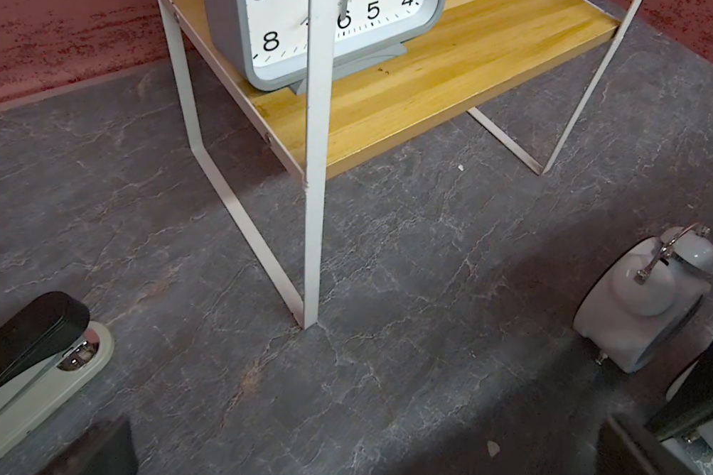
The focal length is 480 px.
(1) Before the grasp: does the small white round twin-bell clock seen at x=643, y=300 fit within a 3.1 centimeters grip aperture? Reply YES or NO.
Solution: NO
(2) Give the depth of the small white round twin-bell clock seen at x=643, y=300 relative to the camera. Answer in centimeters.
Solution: 30.1
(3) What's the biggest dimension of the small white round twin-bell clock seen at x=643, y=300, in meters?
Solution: 0.100
